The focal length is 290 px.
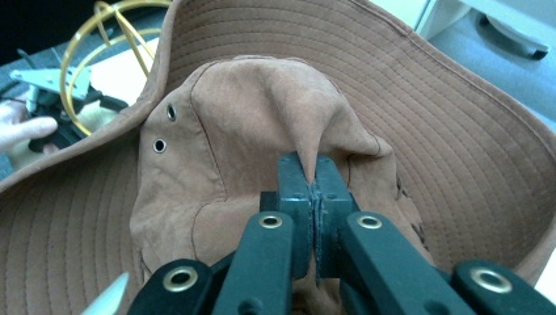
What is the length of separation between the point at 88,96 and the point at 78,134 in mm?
74

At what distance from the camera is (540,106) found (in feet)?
4.37

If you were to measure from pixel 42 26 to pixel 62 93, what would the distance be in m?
1.16

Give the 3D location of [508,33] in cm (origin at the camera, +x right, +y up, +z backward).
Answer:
(124.3, 66.7, -152.6)

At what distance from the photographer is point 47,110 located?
38.5cm

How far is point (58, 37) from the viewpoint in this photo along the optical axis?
1250 mm

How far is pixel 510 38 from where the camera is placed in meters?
1.58

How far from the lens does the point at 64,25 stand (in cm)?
123.6

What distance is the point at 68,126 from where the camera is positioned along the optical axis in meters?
0.40

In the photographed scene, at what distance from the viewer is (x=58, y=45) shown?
127.5cm

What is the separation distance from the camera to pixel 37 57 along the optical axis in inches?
54.09

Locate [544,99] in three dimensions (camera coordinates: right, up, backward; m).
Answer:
(1.281, 0.279, -1.358)

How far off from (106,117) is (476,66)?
1.69 meters

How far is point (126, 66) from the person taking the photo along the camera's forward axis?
57.4cm

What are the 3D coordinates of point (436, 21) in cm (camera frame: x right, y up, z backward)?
(80.9, 69.2, -144.5)
